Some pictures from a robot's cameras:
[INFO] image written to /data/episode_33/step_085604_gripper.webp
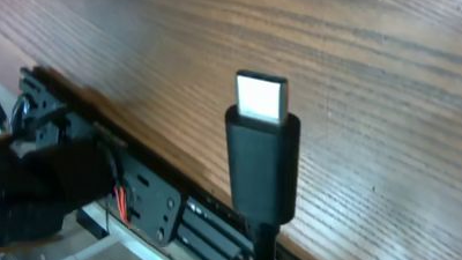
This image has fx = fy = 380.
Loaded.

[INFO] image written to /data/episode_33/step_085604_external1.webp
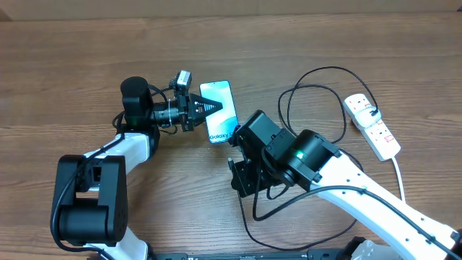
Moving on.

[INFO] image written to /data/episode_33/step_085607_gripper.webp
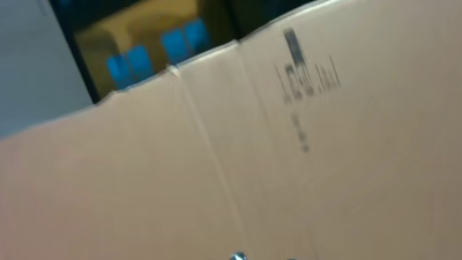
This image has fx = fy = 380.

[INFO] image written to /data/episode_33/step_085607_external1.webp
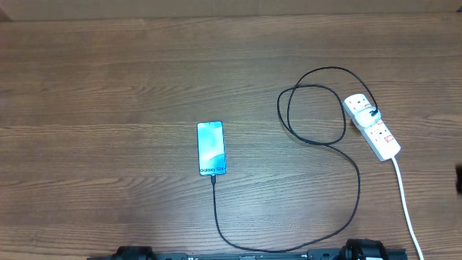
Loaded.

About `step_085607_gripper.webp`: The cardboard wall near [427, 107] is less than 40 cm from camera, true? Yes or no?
no
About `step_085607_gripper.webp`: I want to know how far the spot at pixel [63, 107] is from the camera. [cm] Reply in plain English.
About 286.0 cm from the camera.
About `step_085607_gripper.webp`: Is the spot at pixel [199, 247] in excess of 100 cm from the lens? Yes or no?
no
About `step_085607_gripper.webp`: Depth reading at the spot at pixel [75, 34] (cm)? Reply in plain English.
It's about 278.2 cm away.
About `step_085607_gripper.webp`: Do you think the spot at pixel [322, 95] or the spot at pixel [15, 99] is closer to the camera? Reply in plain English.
The nearer one is the spot at pixel [322, 95].
